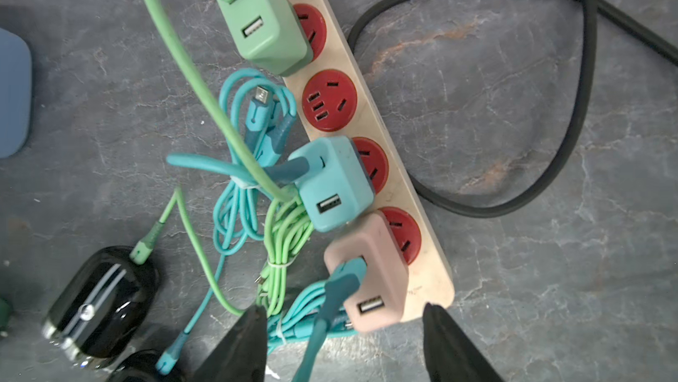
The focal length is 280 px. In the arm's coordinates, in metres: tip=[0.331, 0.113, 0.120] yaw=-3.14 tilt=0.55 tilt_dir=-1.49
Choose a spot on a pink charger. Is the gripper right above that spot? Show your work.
Pink charger: pixel (369, 271)
Going straight down, the gripper lands at: (348, 310)
Offset right in the image ≈ 0.009 m
Offset up in the image ≈ 0.007 m
Image right, in the arm's axes = (cos(yaw), sin(yaw)) = (cos(-3.14), sin(-3.14)) = (-1.000, -0.002)
Image up, in the arm's axes = (-sin(yaw), cos(yaw)) = (0.002, -1.000)
Move = offset right × image right + offset up × image up = 0.009 × (-1.000, -0.002) + 0.007 × (0.002, -1.000) = (-0.009, -0.007) m
Goal = tip + move = (0.331, 0.113) + (-0.009, -0.007) = (0.322, 0.106) m
Distance to move = √((-0.009)² + (-0.007)²) = 0.011 m
Lined up (within 0.02 m)? 0.011 < 0.02, so yes
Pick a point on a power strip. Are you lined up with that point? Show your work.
Power strip: pixel (432, 283)
Going straight down, the gripper lands at: (348, 310)
Offset right in the image ≈ 0.048 m
Offset up in the image ≈ -0.012 m (measured parallel to the ground, though from here the point appears above the landing spot)
Image right, in the arm's axes = (cos(yaw), sin(yaw)) = (cos(-3.14), sin(-3.14)) = (-1.000, -0.002)
Image up, in the arm's axes = (-sin(yaw), cos(yaw)) = (0.002, -1.000)
Move = offset right × image right + offset up × image up = 0.048 × (-1.000, -0.002) + (-0.012) × (0.002, -1.000) = (-0.048, 0.012) m
Goal = tip + move = (0.331, 0.113) + (-0.048, 0.012) = (0.283, 0.125) m
Distance to move = √((-0.048)² + 0.012²) = 0.049 m
Lined up (within 0.02 m)? 0.049 ≥ 0.02, so no
